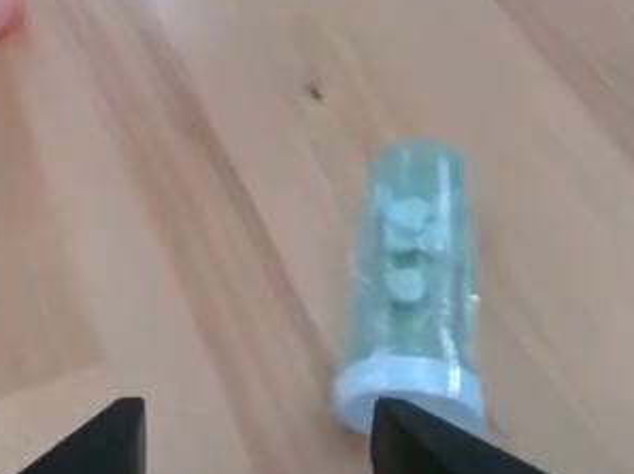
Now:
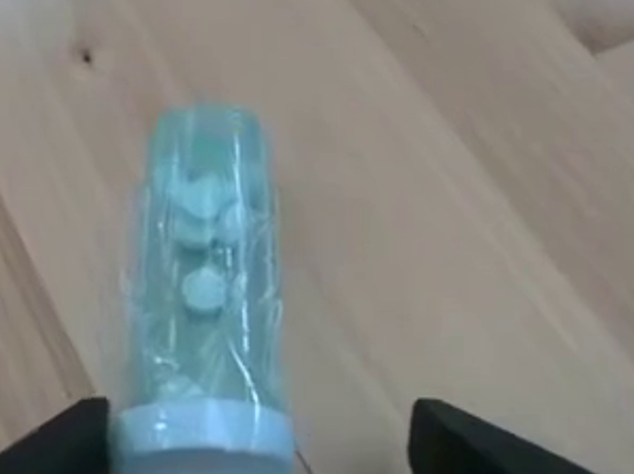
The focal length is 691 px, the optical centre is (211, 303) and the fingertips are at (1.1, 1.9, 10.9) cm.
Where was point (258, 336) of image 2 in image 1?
[457, 318]
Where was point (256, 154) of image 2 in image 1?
[458, 182]
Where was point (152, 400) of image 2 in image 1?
[373, 355]
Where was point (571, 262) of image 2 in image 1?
out of view
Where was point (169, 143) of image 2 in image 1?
[387, 171]
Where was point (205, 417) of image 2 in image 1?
[416, 369]
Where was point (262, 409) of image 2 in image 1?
[459, 369]
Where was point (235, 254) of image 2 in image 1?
[436, 259]
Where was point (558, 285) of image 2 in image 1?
out of view
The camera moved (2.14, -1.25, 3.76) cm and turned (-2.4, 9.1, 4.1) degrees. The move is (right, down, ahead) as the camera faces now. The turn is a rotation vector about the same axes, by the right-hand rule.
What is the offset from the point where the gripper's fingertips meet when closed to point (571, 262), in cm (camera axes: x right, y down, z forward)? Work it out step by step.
In image 1: out of view, so can't triangulate
Depth: about 13.7 cm
Right of the camera = (x - centre x) * depth / focal length = (571 - 211) * 13.7 / 691 = 7.1 cm
Down from the camera = (y - centre y) * depth / focal length = (262 - 303) * 13.7 / 691 = -0.8 cm
From the fingertips = (right, down, depth) - fingertips = (7.1, -0.8, 13.7) - (1.1, 1.9, 10.9) = (6.0, -2.7, 2.8) cm
Would the fingertips close on that exact spot? no
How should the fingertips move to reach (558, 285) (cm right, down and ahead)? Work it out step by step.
In image 1: out of view, so can't triangulate
Depth: about 13.5 cm
Right of the camera = (x - centre x) * depth / focal length = (558 - 211) * 13.5 / 691 = 6.8 cm
Down from the camera = (y - centre y) * depth / focal length = (285 - 303) * 13.5 / 691 = -0.4 cm
From the fingertips = (right, down, depth) - fingertips = (6.8, -0.4, 13.5) - (1.1, 1.9, 10.9) = (5.7, -2.3, 2.6) cm
Would the fingertips close on that exact spot? no
